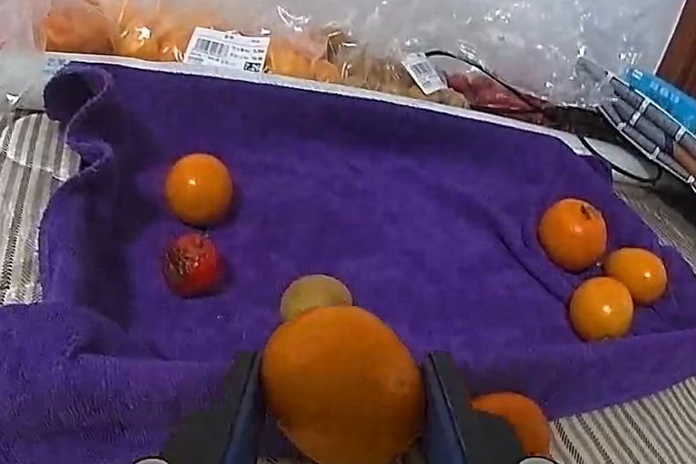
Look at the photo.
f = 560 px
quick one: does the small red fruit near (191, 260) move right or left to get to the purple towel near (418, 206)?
Right.
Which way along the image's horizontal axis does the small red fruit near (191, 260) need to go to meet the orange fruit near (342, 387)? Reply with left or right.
Right.
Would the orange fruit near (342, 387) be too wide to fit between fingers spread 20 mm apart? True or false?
True.
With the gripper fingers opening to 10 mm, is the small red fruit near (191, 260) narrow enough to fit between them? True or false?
False.
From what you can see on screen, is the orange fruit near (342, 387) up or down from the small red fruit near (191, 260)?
Down.
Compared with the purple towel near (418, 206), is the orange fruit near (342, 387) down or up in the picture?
Down.
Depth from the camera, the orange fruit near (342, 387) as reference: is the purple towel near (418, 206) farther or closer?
Farther.
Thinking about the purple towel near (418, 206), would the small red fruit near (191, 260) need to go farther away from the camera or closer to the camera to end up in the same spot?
Farther.
